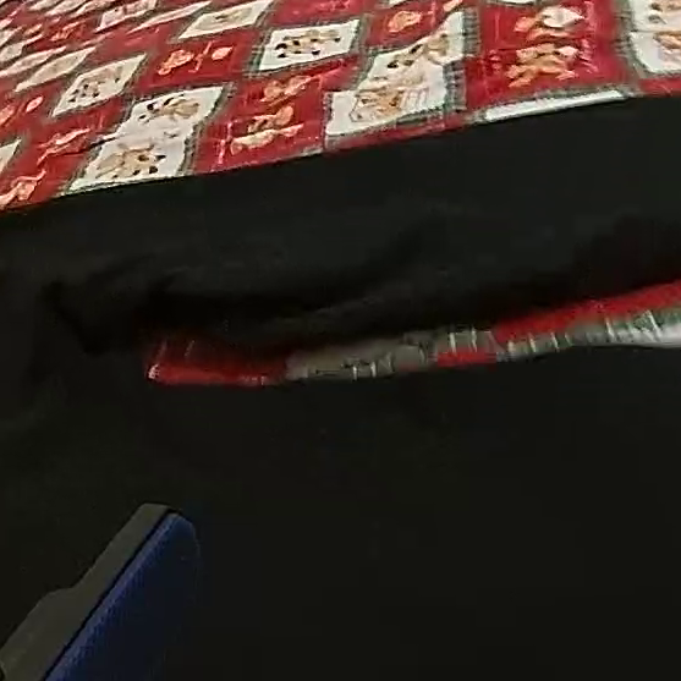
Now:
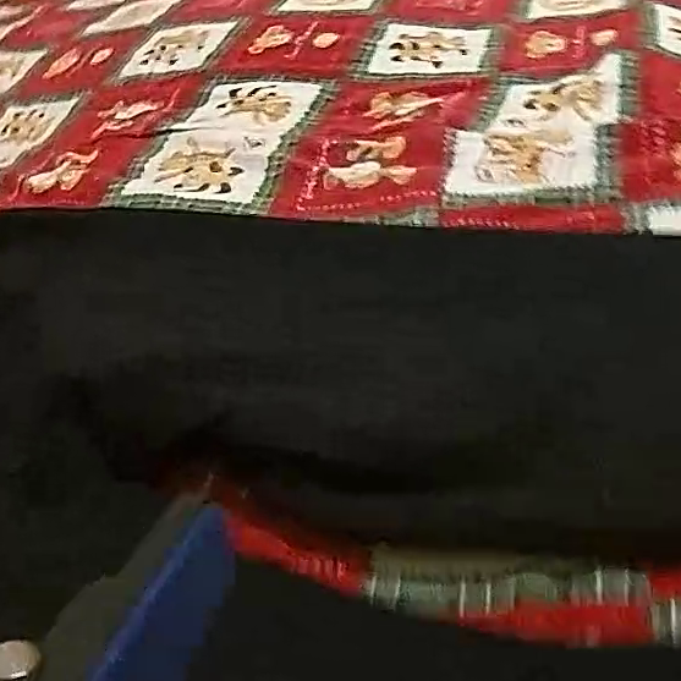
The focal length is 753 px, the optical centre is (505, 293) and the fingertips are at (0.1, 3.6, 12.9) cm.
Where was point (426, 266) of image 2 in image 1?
[317, 174]
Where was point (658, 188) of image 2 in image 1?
[495, 96]
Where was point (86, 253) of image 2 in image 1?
[44, 230]
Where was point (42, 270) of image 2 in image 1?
[9, 250]
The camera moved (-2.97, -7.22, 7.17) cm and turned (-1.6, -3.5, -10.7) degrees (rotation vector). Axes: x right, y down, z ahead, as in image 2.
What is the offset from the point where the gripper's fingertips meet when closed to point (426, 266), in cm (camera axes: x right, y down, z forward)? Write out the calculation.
Match in image 1: (317, 174)
Lens distortion: small
Without the rotation = (317, 174) rotated by (1.6, 3.5, 10.7) degrees = (391, 126)
Disparity in y = 126 − 266 = -140 px
Pixels from centre = 126 − 293 = -167 px
Depth = (focal length × move down − pixels from centre × move ahead) ÷ disparity = (753 × (-7.22) − (-167) × 7.17) ÷ (-140) = (-5436.66 − (-1197.39)) ÷ (-140) = -4239.27 ÷ (-140) = 30.3 cm
Right of the camera = (x − centre x) × depth ÷ focal length = (426 − 505) × 30.3 ÷ 753 = -3.2 cm
Down from the camera = (y − centre y) × depth ÷ focal length = (266 − 293) × 30.3 ÷ 753 = -1.1 cm
Offset = (right, down, depth) − fingertips = (-3.2, -1.1, 30.3) − (0.1, 3.6, 12.9) = (-3.3, -4.7, 17.4) cm
Would the fingertips close on that exact spot? no
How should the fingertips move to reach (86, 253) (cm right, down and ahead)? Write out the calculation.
Match in image 1: (44, 230)
Lens distortion: too large to triangulate
Depth ≈ 30.4 cm
Right of the camera ≈ -19.1 cm
Down from the camera ≈ -1.8 cm
Offset = (right, down, depth) − fingertips = (-19.1, -1.8, 30.4) − (0.1, 3.6, 12.9) = (-19.2, -5.4, 17.5) cm
Would the fingertips close on that exact spot? no
